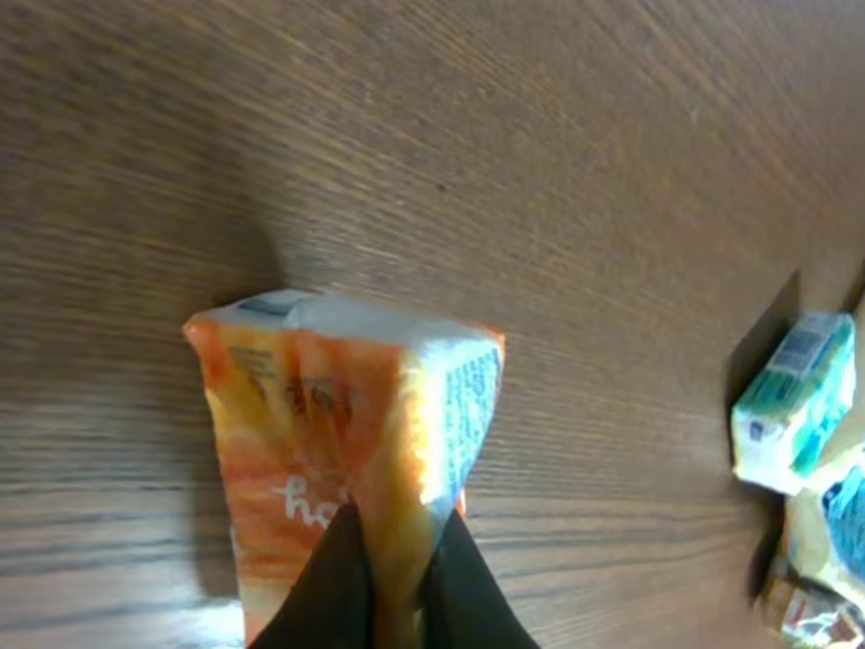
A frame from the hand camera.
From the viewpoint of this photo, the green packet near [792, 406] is 252 mm away.
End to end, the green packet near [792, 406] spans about 91 mm.
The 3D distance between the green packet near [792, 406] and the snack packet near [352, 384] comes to 250 mm.
